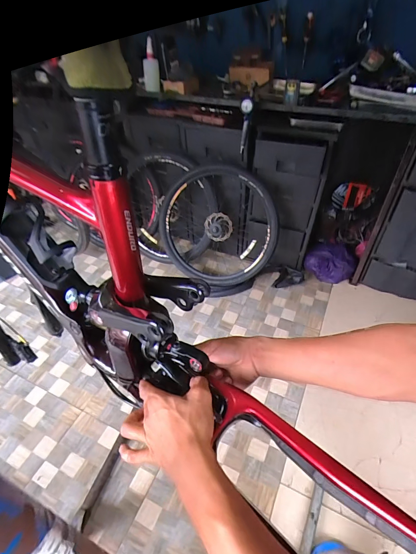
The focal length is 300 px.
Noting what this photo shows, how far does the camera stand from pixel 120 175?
30.6 centimetres

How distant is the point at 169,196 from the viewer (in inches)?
65.86

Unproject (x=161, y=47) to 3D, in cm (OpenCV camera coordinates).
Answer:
(-22.8, -112.1, 147.7)

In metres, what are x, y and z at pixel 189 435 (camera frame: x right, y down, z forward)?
(-0.020, 0.170, 0.325)

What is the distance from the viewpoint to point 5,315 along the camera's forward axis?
5.265 ft

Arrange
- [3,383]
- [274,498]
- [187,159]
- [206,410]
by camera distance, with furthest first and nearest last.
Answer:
[187,159], [3,383], [274,498], [206,410]

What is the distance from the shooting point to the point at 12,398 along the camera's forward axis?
129.2cm

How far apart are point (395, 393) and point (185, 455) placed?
0.255 metres

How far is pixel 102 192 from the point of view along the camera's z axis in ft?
1.029

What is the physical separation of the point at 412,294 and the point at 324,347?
1.434 metres

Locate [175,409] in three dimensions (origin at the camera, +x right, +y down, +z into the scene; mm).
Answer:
(-37, 154, 351)

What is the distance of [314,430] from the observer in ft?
3.847

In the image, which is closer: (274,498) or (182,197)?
(274,498)

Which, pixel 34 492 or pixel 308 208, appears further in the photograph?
pixel 308 208

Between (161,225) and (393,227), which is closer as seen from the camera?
(393,227)

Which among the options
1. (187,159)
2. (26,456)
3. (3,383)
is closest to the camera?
(26,456)

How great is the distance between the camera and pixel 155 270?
1.876m

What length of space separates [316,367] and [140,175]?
162.1 cm

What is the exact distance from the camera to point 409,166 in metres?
1.206

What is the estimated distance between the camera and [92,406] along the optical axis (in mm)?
1234

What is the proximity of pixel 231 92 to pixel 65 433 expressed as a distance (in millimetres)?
1628

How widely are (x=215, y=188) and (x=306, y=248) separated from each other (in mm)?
590

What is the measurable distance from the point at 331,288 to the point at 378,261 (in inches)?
10.68
